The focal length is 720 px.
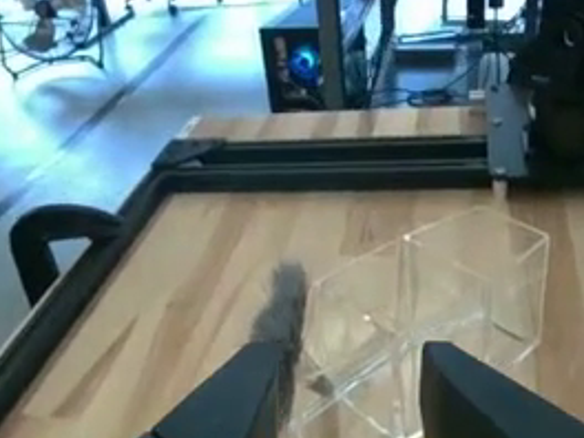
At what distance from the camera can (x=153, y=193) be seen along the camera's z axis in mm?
668

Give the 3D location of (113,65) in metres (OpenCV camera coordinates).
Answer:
(-0.990, -0.850, 4.014)

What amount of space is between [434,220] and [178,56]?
142.92 inches

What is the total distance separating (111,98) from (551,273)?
328.0cm

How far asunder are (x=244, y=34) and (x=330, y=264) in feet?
12.564

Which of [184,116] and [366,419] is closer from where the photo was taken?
[366,419]

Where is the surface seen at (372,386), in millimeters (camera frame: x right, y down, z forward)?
(49, 101, 429)

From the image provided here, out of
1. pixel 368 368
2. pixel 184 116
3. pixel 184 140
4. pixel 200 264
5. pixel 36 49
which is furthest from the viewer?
pixel 36 49

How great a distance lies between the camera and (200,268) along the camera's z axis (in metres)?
0.569

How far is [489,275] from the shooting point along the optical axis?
0.514 metres

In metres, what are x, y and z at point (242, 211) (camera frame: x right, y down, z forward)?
(-0.045, -0.006, 0.646)

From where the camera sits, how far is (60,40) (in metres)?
4.276

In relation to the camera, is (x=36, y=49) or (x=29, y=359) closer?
(x=29, y=359)

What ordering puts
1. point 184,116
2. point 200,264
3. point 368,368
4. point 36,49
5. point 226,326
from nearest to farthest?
point 368,368, point 226,326, point 200,264, point 184,116, point 36,49

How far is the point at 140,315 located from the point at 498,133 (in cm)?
35.6

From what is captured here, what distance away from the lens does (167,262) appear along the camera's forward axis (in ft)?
1.917

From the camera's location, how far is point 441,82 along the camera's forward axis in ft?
9.573

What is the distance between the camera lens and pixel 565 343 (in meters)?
0.441

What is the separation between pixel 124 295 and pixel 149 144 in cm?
251.1

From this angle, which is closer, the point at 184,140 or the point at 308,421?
the point at 308,421

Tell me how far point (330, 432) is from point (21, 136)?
3.182 metres

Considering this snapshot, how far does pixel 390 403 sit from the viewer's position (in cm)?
41.5

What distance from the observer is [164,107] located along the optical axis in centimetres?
335.4
